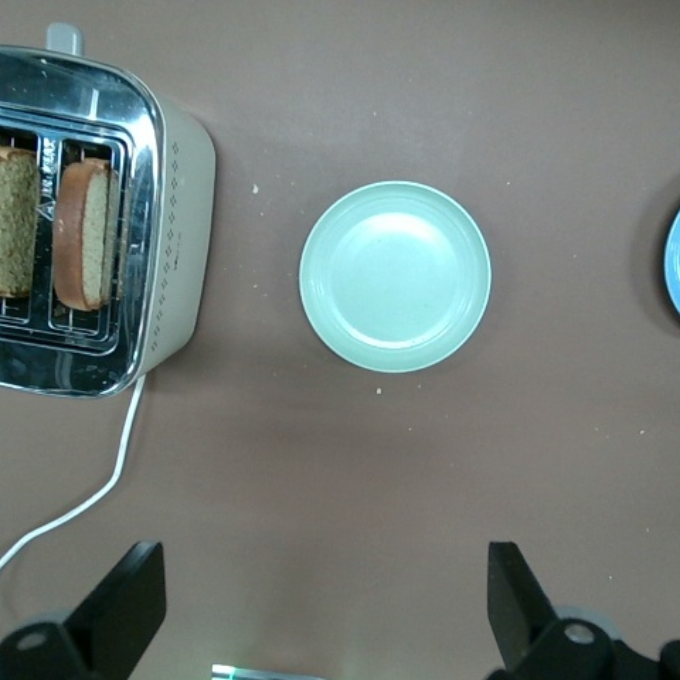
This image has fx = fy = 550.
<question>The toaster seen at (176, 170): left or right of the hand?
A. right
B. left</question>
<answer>B.</answer>
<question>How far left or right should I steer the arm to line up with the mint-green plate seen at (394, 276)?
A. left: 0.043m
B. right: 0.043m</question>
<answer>B.</answer>
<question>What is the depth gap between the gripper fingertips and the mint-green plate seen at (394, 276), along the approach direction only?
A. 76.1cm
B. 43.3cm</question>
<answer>B.</answer>
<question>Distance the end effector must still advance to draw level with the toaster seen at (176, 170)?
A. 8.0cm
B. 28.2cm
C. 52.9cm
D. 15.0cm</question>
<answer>B.</answer>
